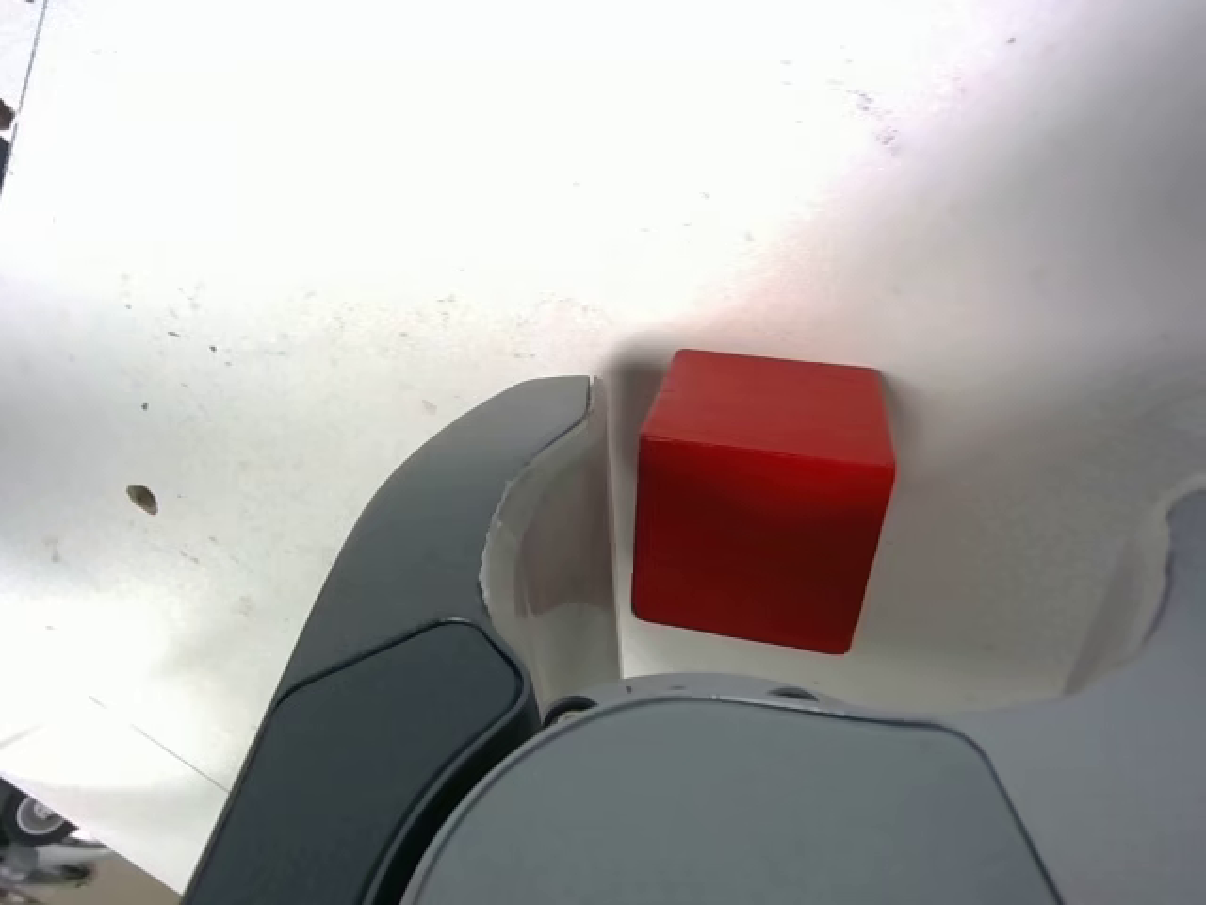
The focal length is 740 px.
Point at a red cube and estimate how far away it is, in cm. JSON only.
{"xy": [762, 500], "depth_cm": 11.9}
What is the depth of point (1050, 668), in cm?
16.8
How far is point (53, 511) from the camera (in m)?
0.230
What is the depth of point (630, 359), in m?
0.156
